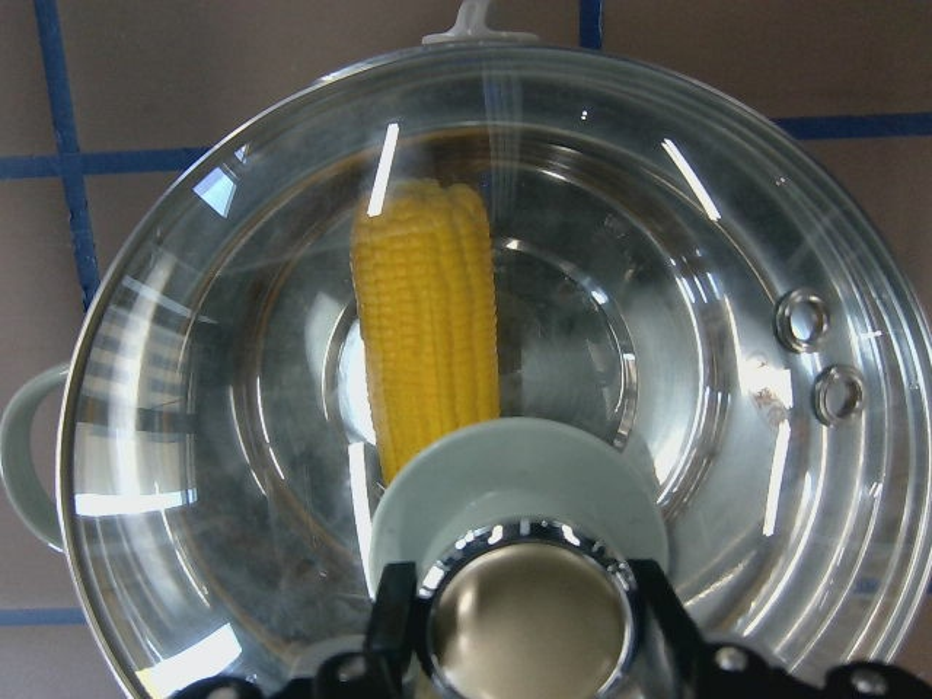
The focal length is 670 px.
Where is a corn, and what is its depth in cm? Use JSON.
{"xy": [423, 254], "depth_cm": 22.3}
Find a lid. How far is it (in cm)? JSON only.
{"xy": [701, 306], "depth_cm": 26.2}
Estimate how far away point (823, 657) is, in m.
0.21
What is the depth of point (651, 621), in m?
0.13
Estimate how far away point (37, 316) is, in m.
0.33
